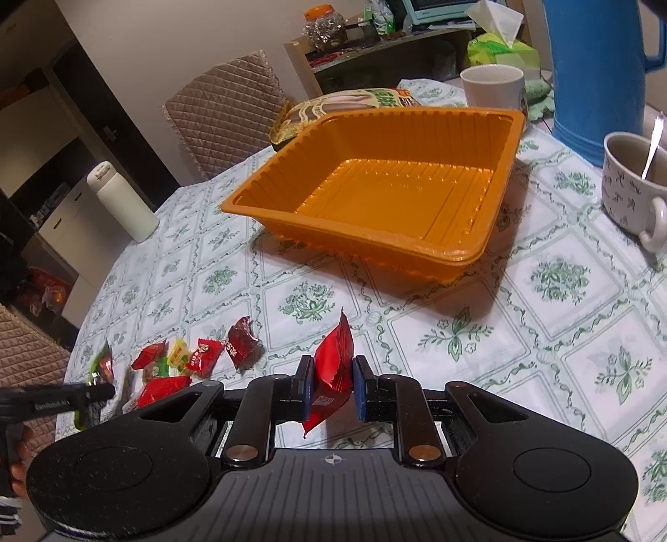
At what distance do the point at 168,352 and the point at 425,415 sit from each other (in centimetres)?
31.9

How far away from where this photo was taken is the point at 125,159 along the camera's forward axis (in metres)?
2.459

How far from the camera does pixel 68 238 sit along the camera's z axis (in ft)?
5.629

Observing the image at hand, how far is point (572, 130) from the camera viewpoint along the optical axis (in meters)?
0.247

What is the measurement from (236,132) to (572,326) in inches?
46.09

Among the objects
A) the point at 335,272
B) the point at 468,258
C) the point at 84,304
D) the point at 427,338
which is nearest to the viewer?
the point at 468,258

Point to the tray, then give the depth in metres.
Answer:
(374, 199), 0.332 metres

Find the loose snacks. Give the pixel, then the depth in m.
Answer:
[196,358], 0.267 m

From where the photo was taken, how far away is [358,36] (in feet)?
2.596

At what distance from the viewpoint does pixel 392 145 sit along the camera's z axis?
0.355 meters

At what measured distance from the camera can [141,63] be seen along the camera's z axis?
87.3cm

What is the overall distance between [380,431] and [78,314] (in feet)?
7.639

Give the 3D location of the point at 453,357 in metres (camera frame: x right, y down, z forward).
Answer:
(0.082, 0.047, 0.198)

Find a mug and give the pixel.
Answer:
(633, 183)

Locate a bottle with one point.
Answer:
[121, 204]

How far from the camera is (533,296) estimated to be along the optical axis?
0.197m

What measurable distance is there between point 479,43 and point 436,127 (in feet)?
1.136

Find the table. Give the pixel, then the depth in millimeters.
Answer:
[563,332], 171 millimeters

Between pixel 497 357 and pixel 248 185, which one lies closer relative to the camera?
pixel 497 357

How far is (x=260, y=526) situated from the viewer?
0.037 meters

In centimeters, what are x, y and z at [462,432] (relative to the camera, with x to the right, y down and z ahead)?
(3.3, 3.7, 6.8)
